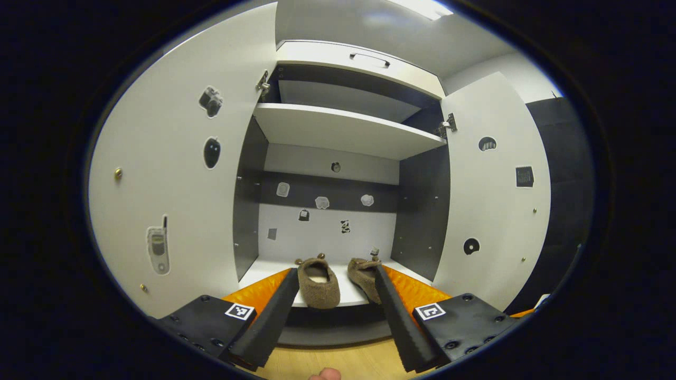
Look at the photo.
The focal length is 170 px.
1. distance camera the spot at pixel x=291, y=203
597mm.
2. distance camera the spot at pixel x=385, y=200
671mm.
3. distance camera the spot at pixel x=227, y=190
281mm.
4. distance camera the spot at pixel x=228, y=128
230mm.
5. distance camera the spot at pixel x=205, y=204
197mm.
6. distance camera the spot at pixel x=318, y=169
620mm.
